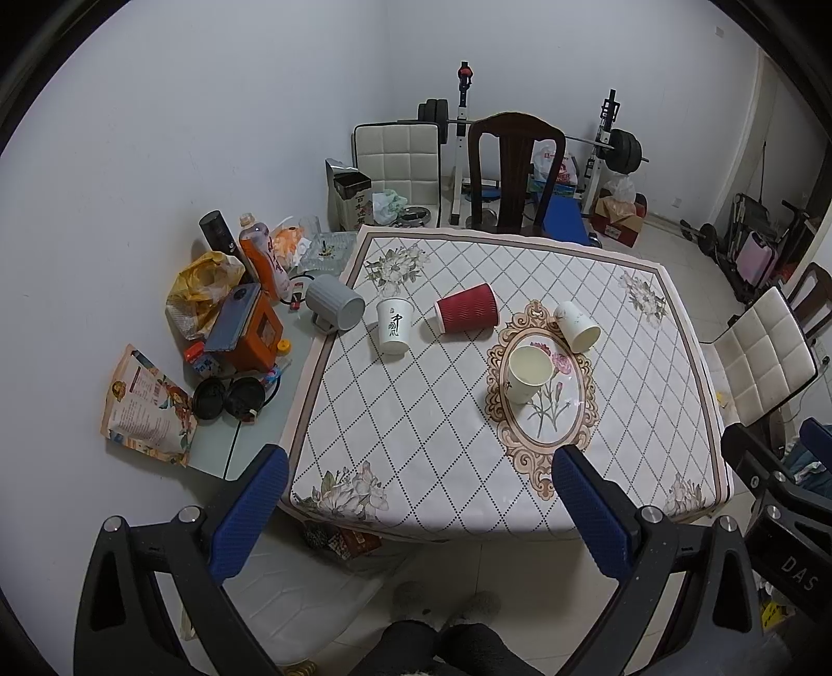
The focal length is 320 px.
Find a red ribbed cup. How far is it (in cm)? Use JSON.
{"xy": [466, 315], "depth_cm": 57.7}
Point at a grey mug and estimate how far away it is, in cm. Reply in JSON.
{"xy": [334, 310], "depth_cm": 58.6}
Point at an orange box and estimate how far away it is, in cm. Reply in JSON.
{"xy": [250, 333], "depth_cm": 51.8}
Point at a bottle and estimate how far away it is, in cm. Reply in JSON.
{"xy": [264, 259], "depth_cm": 60.2}
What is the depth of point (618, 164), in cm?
154.1
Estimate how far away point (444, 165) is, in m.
2.131
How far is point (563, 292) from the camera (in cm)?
68.0
